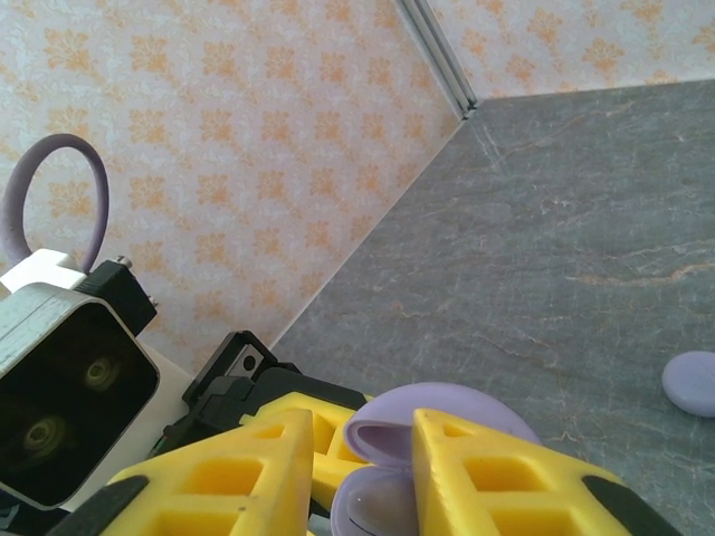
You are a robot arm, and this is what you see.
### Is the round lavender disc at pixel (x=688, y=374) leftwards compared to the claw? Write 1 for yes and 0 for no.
0

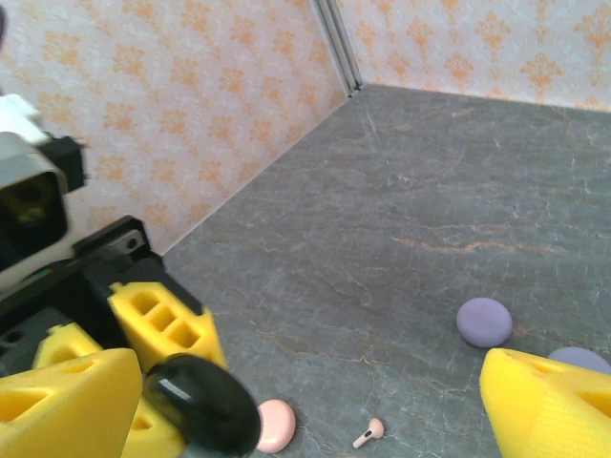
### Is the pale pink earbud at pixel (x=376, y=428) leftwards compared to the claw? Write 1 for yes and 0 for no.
0

